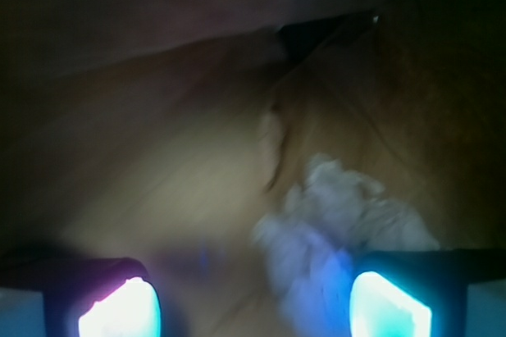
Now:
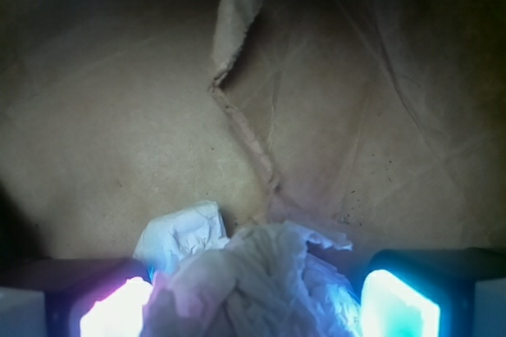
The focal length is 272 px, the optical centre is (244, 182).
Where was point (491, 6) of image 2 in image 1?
[446, 80]
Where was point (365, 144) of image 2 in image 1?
[368, 188]
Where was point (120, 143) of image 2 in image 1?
[204, 224]
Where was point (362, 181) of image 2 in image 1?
[370, 213]
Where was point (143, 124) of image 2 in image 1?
[217, 207]
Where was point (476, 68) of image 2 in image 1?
[439, 120]
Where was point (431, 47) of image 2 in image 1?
[404, 111]
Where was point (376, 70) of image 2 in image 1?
[366, 134]
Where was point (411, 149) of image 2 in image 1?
[400, 183]
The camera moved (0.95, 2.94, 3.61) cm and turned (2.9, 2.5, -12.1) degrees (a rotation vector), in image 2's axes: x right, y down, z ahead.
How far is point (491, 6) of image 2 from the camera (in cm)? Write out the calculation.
In image 1: (446, 80)
Lens distortion: too large to triangulate
Estimated depth ~ 6.0 cm
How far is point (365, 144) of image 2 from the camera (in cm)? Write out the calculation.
In image 1: (368, 188)
Lens distortion: small
With the camera's turn undone = (368, 188) rotated by (-2.9, -2.5, 12.1) degrees = (349, 226)
Shift in y = 226 - 144 = 82 px
Pixels from centre = 226 - 182 = 44 px
Depth = (focal length * move down - pixels from centre * move ahead) / shift = (272 * 2.94 - 44 * 3.61) / 82 = (799.68 - 158.84) / 82 = 640.84 / 82 = 7.8 cm
